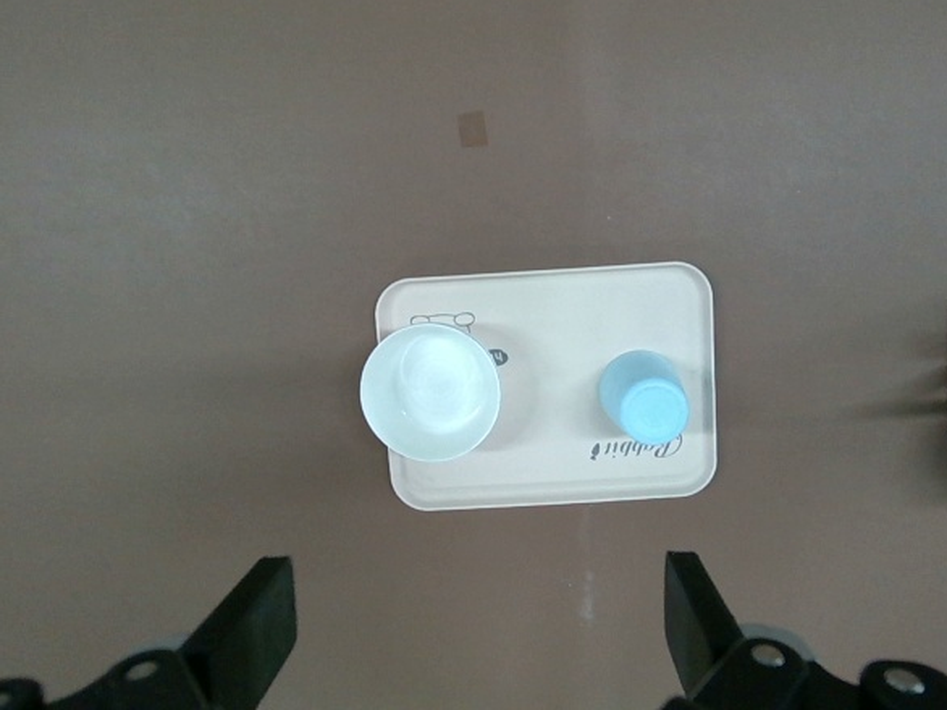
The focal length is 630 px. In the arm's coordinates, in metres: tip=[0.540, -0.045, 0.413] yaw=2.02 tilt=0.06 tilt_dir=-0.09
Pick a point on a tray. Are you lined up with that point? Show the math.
Tray: pixel (551, 325)
Going straight down, the gripper lands at: (526, 331)
Offset right in the picture ≈ 0.024 m
Offset up in the picture ≈ 0.005 m
Picture right, in the arm's axes = (cos(yaw), sin(yaw)) = (cos(2.02), sin(2.02)) = (-0.434, 0.901)
Picture up, in the arm's axes = (-sin(yaw), cos(yaw)) = (-0.901, -0.434)
Move = offset right · picture right + offset up · picture up = 0.024 · (-0.434, 0.901) + 0.005 · (-0.901, -0.434) = (-0.015, 0.019) m
Goal = tip + move = (0.540, -0.045) + (-0.015, 0.019) = (0.525, -0.026) m
Length of the move = √((-0.015)² + 0.019²) = 0.024 m
Lined up (within 0.02 m)? 0.024 ≥ 0.02, so no
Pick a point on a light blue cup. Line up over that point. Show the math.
Light blue cup: pixel (643, 401)
Going straight down, the gripper lands at: (526, 331)
Offset right in the picture ≈ 0.095 m
Offset up in the picture ≈ -0.045 m
Picture right, in the arm's axes = (cos(yaw), sin(yaw)) = (cos(2.02), sin(2.02)) = (-0.434, 0.901)
Picture up, in the arm's axes = (-sin(yaw), cos(yaw)) = (-0.901, -0.434)
Move = offset right · picture right + offset up · picture up = 0.095 · (-0.434, 0.901) + (-0.045) · (-0.901, -0.434) = (-0.001, 0.105) m
Goal = tip + move = (0.540, -0.045) + (-0.001, 0.105) = (0.539, 0.060) m
Length of the move = √((-0.001)² + 0.105²) = 0.105 m
Lined up to begin with (within 0.02 m)? 0.105 ≥ 0.02, so no
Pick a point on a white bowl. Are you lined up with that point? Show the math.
White bowl: pixel (429, 385)
Going straight down, the gripper lands at: (526, 331)
Offset right in the picture ≈ -0.089 m
Offset up in the picture ≈ -0.045 m
Picture right, in the arm's axes = (cos(yaw), sin(yaw)) = (cos(2.02), sin(2.02)) = (-0.434, 0.901)
Picture up, in the arm's axes = (-sin(yaw), cos(yaw)) = (-0.901, -0.434)
Move = offset right · picture right + offset up · picture up = -0.089 · (-0.434, 0.901) + (-0.045) · (-0.901, -0.434) = (0.079, -0.061) m
Goal = tip + move = (0.540, -0.045) + (0.079, -0.061) = (0.619, -0.106) m
Length of the move = √(0.079² + (-0.061)²) = 0.100 m
Lined up (within 0.02 m)? 0.100 ≥ 0.02, so no
